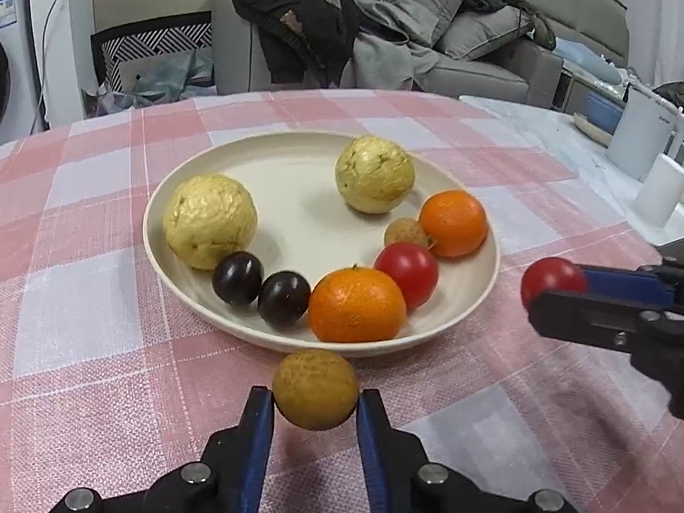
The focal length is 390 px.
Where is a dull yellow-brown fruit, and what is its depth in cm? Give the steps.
Position in the image: (316, 388)
Opposite edges: (272, 389), (358, 389)
Size in pixels = 358 − 272 = 86 px
Physical size ≈ 2.7 cm
Depth = focal length × physical size ÷ size in pixels = 390 × 2.7 ÷ 86 = 12.2 cm
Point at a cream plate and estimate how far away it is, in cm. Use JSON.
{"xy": [312, 234], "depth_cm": 22.6}
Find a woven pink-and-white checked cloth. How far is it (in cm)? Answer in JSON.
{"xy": [42, 365], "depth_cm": 15.2}
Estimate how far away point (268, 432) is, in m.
0.110
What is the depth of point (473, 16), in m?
1.189
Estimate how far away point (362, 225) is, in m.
0.237
